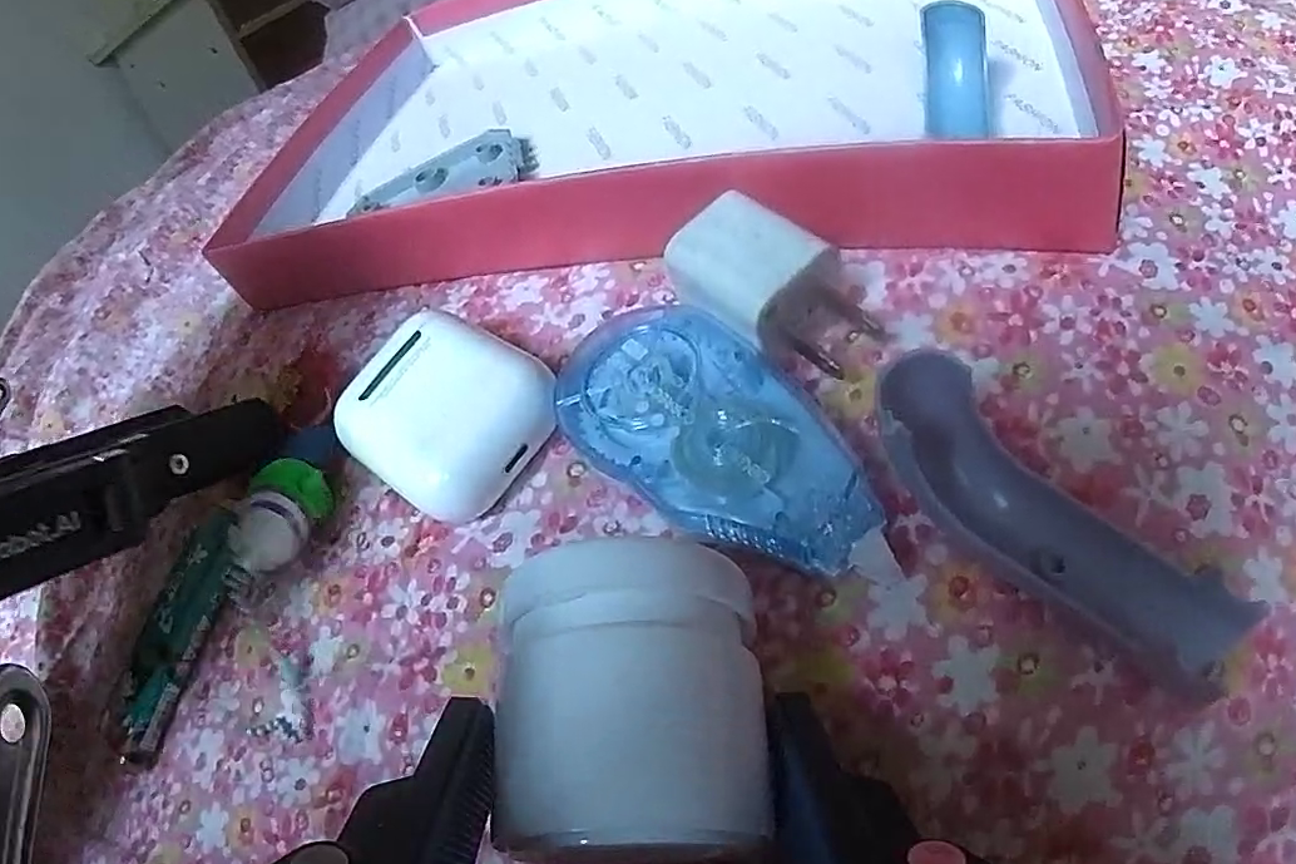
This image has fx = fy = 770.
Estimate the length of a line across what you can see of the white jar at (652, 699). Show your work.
Physical size ≈ 3.7 cm
Edge pixels: (496, 702), (762, 697)
Size in pixels = sqrt((762 - 496)^2 + (702 - 697)^2) = 266 px
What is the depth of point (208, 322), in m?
0.272
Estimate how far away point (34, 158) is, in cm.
106.7
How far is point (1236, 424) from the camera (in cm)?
11.3
